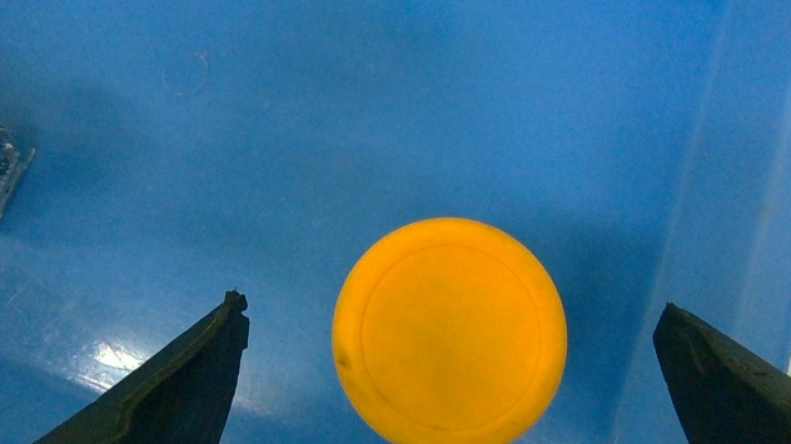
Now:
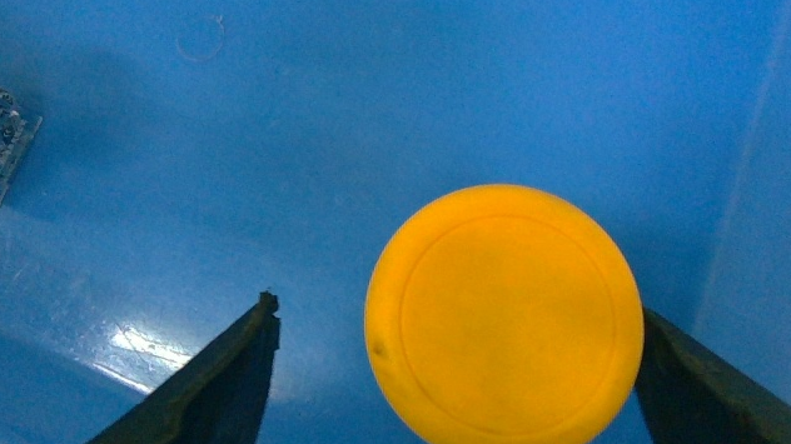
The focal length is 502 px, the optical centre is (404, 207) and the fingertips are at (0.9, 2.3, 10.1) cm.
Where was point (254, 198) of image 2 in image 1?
[238, 223]
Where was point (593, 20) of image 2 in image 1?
[551, 49]
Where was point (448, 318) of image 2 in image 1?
[402, 333]
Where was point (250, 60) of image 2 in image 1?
[233, 94]
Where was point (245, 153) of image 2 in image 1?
[229, 181]
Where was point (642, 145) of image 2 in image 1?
[597, 159]
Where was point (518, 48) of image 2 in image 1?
[486, 76]
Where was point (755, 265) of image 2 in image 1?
[696, 266]
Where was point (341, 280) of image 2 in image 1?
[318, 299]
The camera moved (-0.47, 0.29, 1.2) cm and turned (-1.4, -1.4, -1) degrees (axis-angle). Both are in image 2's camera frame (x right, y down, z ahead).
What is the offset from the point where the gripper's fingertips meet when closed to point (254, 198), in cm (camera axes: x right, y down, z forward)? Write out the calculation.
In image 1: (238, 223)
Lens distortion: small
Without the rotation = (238, 223) rotated by (1.4, 1.4, 1) degrees = (251, 208)
Disparity in y = 208 - 198 = 10 px
Pixels from centre = 208 - 207 = 1 px
Depth = (focal length * move down - pixels from centre * move ahead) / disparity = (502 * 0.29 - 1 * 1.2) / 10 = (145.58 - 1.2) / 10 = 144.38 / 10 = 14.4 cm
Right of the camera = (x - centre x) * depth / focal length = (254 - 404) * 14.4 / 502 = -4.3 cm
Down from the camera = (y - centre y) * depth / focal length = (198 - 207) * 14.4 / 502 = -0.3 cm
From the fingertips = (right, down, depth) - fingertips = (-4.3, -0.3, 14.4) - (0.9, 2.3, 10.1) = (-5.2, -2.6, 4.3) cm
Would closing now pinch that exact spot? no
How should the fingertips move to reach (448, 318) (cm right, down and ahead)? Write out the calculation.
In image 1: (402, 333)
Lens distortion: small
Without the rotation = (402, 333) rotated by (1.4, 1.4, 1) degrees = (412, 320)
Disparity in x = 412 - 448 = -36 px
Pixels from centre = 412 - 404 = 8 px
Depth = (focal length * move right - pixels from centre * move ahead) / disparity = (502 * (-0.47) - 8 * 1.2) / (-36) = (-235.94 - 9.6) / (-36) = -245.54 / (-36) = 6.8 cm
Right of the camera = (x - centre x) * depth / focal length = (448 - 404) * 6.8 / 502 = 0.6 cm
Down from the camera = (y - centre y) * depth / focal length = (318 - 207) * 6.8 / 502 = 1.5 cm
From the fingertips = (right, down, depth) - fingertips = (0.6, 1.5, 6.8) - (0.9, 2.3, 10.1) = (-0.3, -0.8, -3.3) cm
Would closing now pinch that exact spot? no
